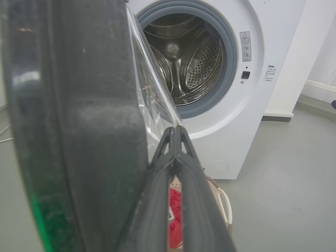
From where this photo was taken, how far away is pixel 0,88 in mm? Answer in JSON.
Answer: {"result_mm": 1049}
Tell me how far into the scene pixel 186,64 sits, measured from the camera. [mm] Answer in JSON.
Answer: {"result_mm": 868}
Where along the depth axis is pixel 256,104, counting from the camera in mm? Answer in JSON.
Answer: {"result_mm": 546}
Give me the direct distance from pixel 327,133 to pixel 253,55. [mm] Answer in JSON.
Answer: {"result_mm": 1203}
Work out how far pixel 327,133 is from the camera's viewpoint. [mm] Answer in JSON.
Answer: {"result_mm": 1183}
